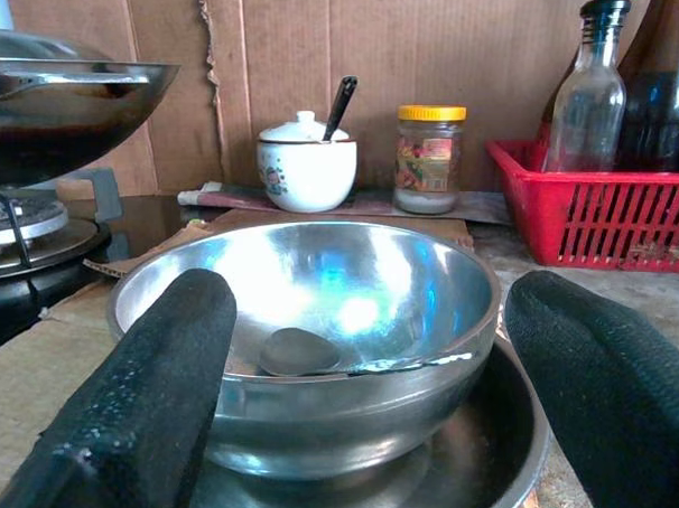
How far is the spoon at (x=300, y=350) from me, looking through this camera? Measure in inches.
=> Looks like 8.4 in.
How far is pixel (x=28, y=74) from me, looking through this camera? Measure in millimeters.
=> Depth: 241 mm.
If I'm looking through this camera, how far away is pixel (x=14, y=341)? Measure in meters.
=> Depth: 0.258 m.
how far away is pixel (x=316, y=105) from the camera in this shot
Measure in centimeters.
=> Its depth is about 58.4 cm.
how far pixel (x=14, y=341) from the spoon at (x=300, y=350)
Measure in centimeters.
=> Estimated: 17.4 cm.
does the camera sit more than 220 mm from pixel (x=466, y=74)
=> yes
